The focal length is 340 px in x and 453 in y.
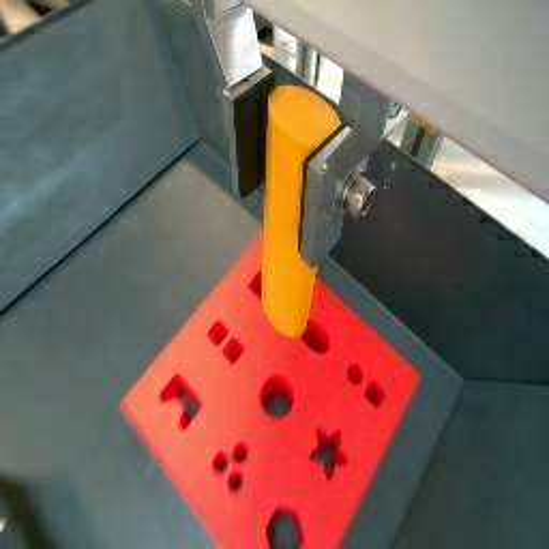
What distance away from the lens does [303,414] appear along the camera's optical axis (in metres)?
0.347

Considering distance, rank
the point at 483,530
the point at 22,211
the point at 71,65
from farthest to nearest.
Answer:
the point at 71,65, the point at 22,211, the point at 483,530

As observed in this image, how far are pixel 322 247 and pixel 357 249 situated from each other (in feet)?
1.092

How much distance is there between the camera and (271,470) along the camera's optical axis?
1.067ft

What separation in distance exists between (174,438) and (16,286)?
11.52 inches

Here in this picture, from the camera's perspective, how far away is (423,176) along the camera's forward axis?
1.176 feet

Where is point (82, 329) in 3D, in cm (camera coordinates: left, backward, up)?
(24.4, -43.7, -5.4)

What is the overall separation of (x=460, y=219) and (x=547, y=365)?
0.467 feet

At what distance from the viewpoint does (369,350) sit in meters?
0.377

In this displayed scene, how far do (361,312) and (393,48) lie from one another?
403 millimetres

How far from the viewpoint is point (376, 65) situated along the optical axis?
7.2 centimetres

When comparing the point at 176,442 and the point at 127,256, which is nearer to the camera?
the point at 176,442

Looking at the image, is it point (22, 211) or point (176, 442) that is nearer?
point (176, 442)

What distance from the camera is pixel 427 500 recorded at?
34.7 cm

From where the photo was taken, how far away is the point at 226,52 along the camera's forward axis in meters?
0.125

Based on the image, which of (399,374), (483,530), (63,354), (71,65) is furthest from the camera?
(71,65)

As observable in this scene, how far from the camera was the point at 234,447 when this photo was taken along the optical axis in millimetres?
334

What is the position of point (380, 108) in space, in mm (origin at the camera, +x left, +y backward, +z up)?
(-33, -99, 37)

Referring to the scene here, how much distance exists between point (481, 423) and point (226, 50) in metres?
0.393

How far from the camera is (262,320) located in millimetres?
390

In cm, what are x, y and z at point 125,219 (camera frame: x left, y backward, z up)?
(21.9, -51.1, 6.3)

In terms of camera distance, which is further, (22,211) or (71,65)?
(71,65)

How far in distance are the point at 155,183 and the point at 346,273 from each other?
32.0 centimetres
